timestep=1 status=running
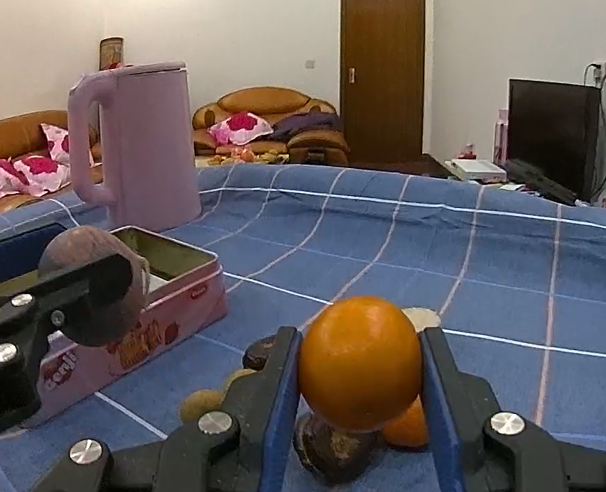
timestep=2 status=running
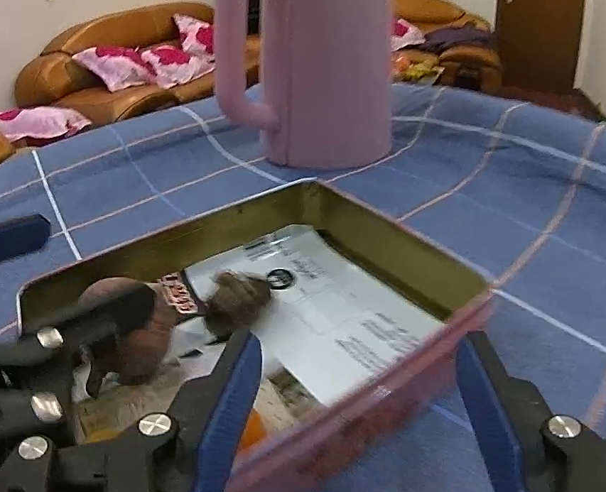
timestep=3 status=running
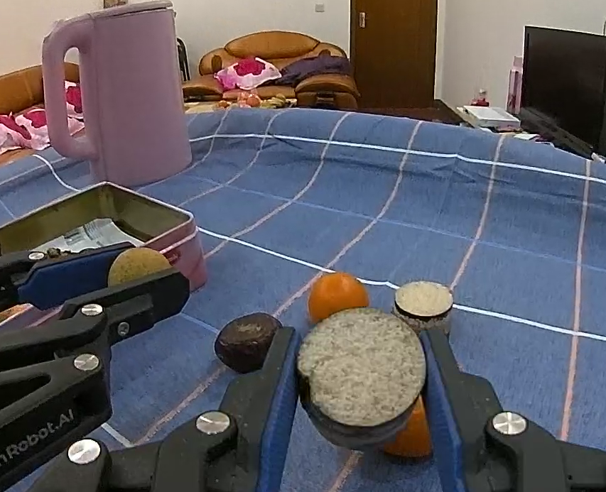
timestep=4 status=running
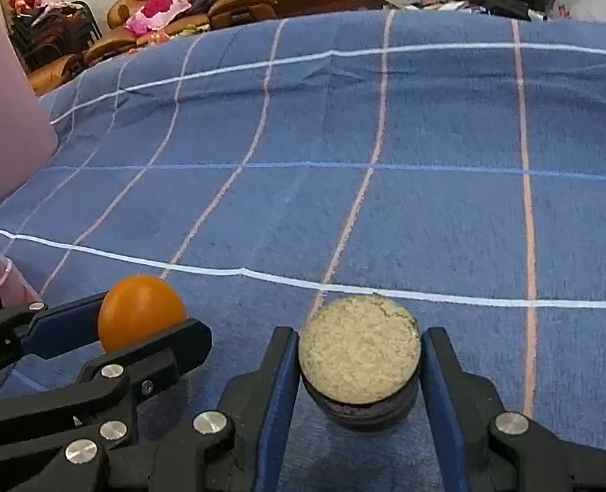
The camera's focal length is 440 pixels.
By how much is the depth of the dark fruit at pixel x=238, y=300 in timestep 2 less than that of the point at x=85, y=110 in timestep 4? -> 0.18 m
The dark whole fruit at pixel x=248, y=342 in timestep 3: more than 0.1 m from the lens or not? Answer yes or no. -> yes
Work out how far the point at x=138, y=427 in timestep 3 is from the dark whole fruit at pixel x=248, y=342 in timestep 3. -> roughly 0.07 m
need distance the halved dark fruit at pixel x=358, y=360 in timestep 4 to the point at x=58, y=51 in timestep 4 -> roughly 4.19 m
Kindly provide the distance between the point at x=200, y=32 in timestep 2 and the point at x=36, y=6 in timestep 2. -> roughly 1.23 m
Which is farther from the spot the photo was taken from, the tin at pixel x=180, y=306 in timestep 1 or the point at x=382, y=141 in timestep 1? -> the point at x=382, y=141 in timestep 1
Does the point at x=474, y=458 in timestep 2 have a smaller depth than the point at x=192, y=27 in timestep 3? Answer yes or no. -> yes
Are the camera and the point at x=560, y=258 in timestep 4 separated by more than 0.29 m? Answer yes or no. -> no
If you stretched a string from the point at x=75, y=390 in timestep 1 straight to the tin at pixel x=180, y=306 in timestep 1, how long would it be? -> roughly 0.10 m
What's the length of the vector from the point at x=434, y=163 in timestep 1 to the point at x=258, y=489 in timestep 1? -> roughly 4.48 m
